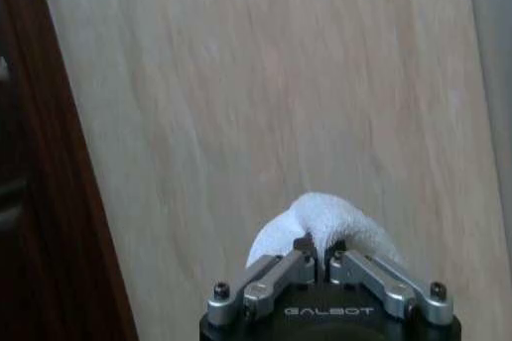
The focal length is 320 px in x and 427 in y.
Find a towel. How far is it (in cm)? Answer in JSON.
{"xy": [325, 215], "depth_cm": 19.0}
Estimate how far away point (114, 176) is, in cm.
39.7
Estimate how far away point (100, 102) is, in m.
0.388
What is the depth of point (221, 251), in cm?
39.9
